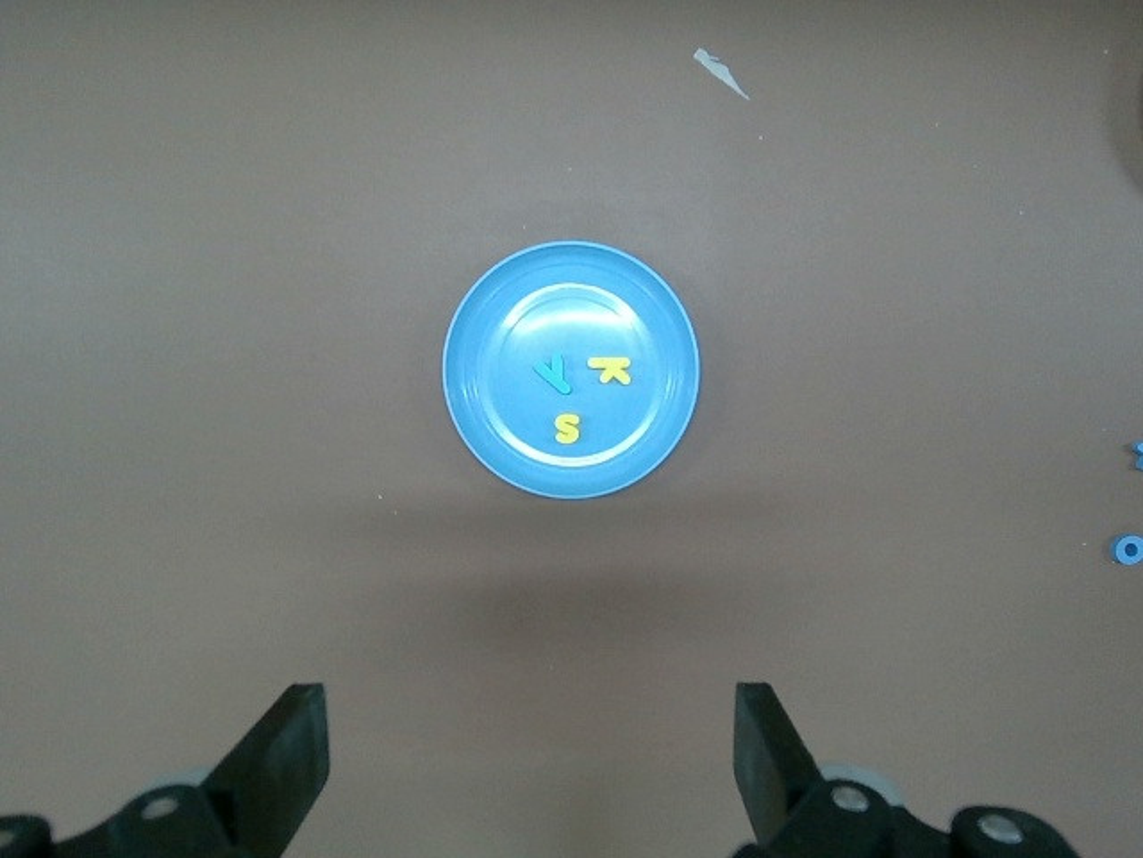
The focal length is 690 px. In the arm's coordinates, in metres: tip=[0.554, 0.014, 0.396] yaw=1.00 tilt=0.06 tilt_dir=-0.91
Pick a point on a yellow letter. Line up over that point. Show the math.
Yellow letter: pixel (568, 420)
Spot straight below the gripper: (574, 444)
Offset right in the picture ≈ -0.004 m
Offset up in the picture ≈ 0.019 m
Picture right, in the arm's axes = (cos(yaw), sin(yaw)) = (cos(1.00), sin(1.00)) = (0.540, 0.841)
Picture up, in the arm's axes = (-sin(yaw), cos(yaw)) = (-0.841, 0.540)
Move = offset right × picture right + offset up × picture up = -0.004 × (0.540, 0.841) + 0.019 × (-0.841, 0.540) = (-0.018, 0.007) m
Target = tip + move = (0.554, 0.014) + (-0.018, 0.007) = (0.536, 0.021) m
Distance to move = √((-0.018)² + 0.007²) = 0.019 m
Lined up before moving (within 0.02 m)? 0.019 < 0.02, so yes
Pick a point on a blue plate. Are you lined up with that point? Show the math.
Blue plate: pixel (568, 344)
Spot straight below the gripper: (574, 444)
Offset right in the picture ≈ -0.004 m
Offset up in the picture ≈ 0.080 m
Picture right, in the arm's axes = (cos(yaw), sin(yaw)) = (cos(1.00), sin(1.00)) = (0.540, 0.841)
Picture up, in the arm's axes = (-sin(yaw), cos(yaw)) = (-0.841, 0.540)
Move = offset right × picture right + offset up × picture up = -0.004 × (0.540, 0.841) + 0.080 × (-0.841, 0.540) = (-0.069, 0.040) m
Target = tip + move = (0.554, 0.014) + (-0.069, 0.040) = (0.485, 0.054) m
Distance to move = √((-0.069)² + 0.040²) = 0.080 m
Lined up (within 0.02 m)? 0.080 ≥ 0.02, so no
